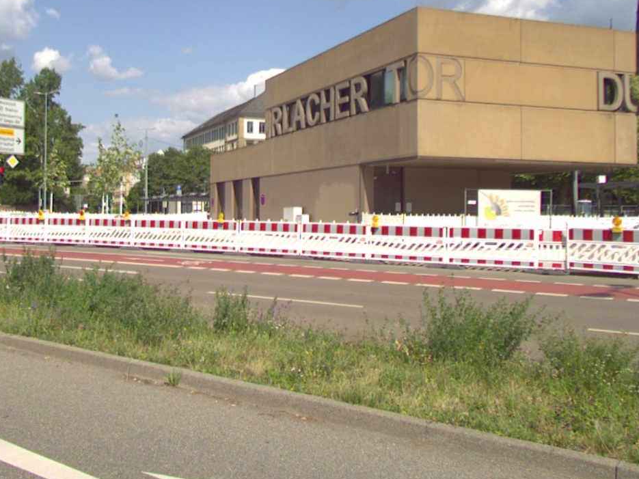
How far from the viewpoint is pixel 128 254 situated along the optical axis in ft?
68.2

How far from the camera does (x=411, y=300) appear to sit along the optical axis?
1132 centimetres

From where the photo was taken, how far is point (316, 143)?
93.0ft

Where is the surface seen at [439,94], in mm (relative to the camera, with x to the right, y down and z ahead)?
(3742, -4503, 22304)

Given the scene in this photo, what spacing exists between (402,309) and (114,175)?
24592 mm

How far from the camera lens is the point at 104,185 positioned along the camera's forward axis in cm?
3983

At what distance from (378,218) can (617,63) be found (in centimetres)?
998

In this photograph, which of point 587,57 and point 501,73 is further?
point 587,57

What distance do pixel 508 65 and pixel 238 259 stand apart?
1112 cm

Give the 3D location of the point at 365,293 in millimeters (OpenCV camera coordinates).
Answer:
(761, 895, 12132)

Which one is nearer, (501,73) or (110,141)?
(501,73)

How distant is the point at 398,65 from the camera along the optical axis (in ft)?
74.8

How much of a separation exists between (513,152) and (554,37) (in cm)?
427

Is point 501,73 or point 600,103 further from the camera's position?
point 600,103

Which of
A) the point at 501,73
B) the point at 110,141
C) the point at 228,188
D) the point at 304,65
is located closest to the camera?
the point at 501,73

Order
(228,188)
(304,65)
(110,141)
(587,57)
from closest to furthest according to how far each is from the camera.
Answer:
1. (587,57)
2. (304,65)
3. (110,141)
4. (228,188)

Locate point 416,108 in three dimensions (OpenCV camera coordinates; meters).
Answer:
(3.01, -4.04, 22.09)

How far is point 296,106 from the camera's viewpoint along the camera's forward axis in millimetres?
30138

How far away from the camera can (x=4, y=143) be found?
91.2 feet

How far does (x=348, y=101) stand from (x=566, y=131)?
7525mm

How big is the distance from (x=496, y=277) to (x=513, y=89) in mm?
10043

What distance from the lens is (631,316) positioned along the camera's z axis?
1012 centimetres

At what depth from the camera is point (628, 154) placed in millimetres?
25776
